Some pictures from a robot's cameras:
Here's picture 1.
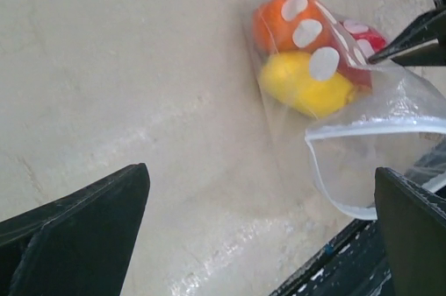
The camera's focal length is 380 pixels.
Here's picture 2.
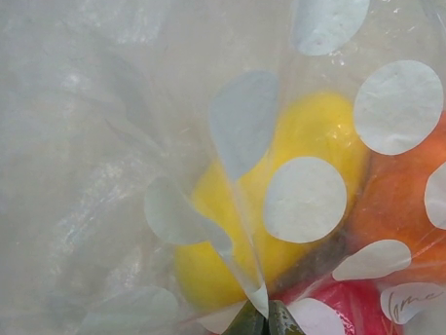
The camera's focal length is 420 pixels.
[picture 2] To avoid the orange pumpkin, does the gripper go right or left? left
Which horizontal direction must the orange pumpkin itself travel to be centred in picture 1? left
